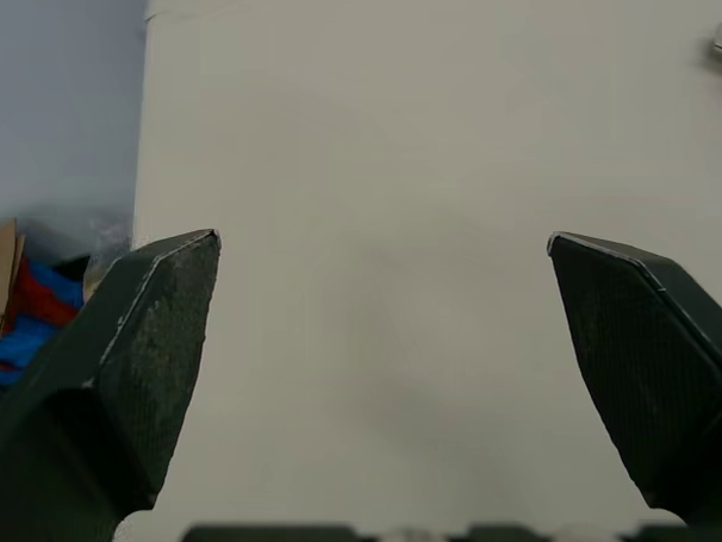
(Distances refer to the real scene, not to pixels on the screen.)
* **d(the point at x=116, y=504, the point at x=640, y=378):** 0.08 meters
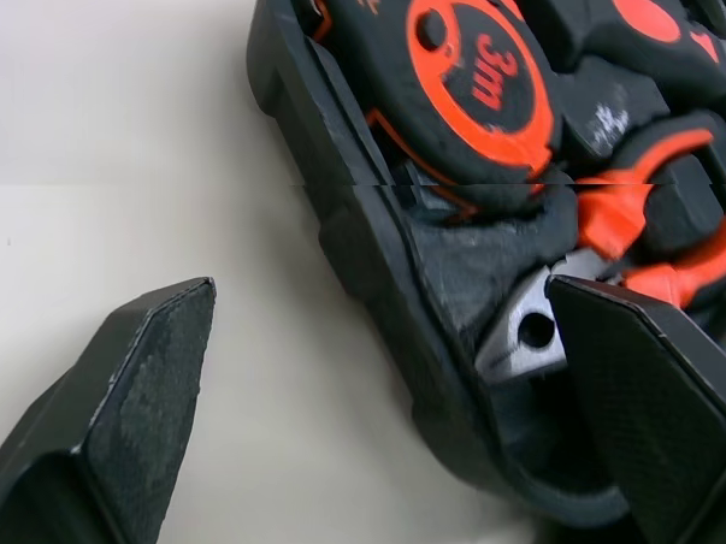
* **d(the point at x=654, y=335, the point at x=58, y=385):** 0.08 meters
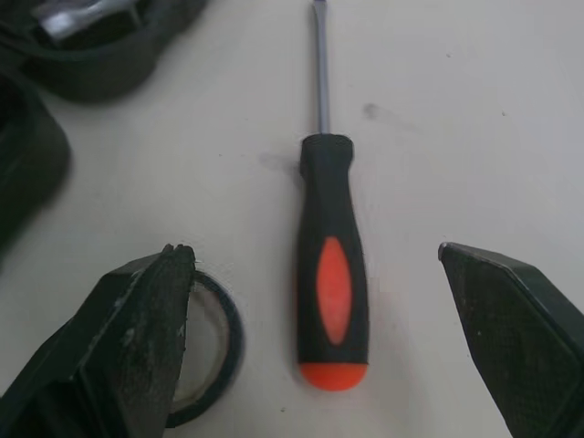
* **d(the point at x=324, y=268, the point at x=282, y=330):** 0.03 meters
